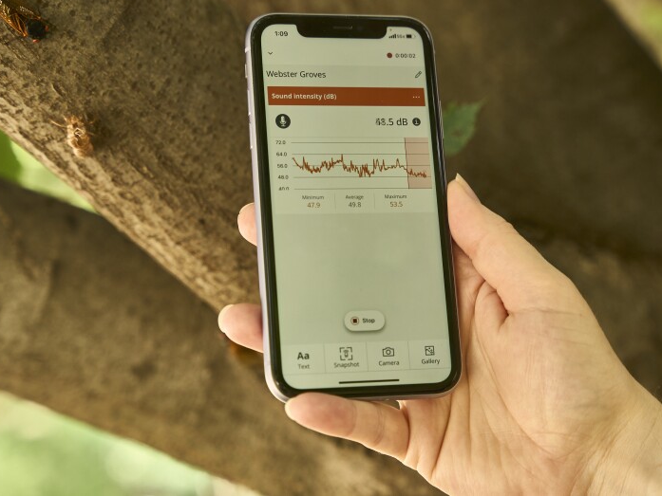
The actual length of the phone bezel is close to 15.0 cm.
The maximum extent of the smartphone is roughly 15.0 cm.
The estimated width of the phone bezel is 7.2 cm.
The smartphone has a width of 7.4 cm.
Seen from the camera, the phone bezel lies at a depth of 40.5 cm.
